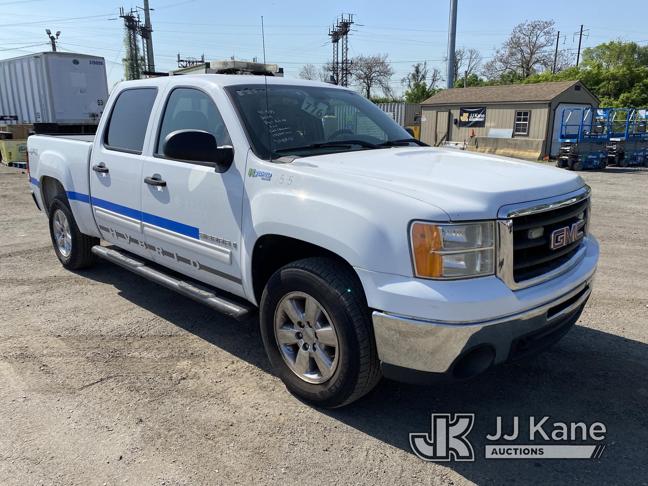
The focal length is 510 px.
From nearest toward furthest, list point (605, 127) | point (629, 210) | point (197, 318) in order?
point (197, 318)
point (629, 210)
point (605, 127)

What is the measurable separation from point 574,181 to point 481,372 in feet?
4.53

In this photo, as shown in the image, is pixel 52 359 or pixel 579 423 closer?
pixel 579 423

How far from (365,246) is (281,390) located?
1.32m

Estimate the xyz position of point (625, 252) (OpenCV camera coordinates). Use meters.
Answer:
(3.90, 0.12, 6.57)

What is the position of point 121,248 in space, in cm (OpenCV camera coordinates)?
(-193, 5, 484)

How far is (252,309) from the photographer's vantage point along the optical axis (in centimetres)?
343

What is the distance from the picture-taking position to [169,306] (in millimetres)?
4785

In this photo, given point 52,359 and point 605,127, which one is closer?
point 52,359

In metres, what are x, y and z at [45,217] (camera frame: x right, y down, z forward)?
(-4.92, -0.46, 8.98)

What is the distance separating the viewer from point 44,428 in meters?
2.91

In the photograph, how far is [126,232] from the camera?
4.40 meters

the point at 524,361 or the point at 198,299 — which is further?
the point at 198,299

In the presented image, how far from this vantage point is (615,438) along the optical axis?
2.80 meters

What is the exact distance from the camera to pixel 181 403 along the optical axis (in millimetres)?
3166

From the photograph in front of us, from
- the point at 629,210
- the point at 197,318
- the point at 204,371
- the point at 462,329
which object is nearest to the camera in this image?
the point at 462,329

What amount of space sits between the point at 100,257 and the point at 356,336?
4.39 m

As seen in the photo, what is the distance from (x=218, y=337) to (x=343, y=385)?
1628mm

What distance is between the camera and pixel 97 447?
274 centimetres

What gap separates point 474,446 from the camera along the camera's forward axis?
2.77 meters

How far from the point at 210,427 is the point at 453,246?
5.63 feet

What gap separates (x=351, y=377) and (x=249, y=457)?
2.22ft

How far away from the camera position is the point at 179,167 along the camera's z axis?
12.1ft
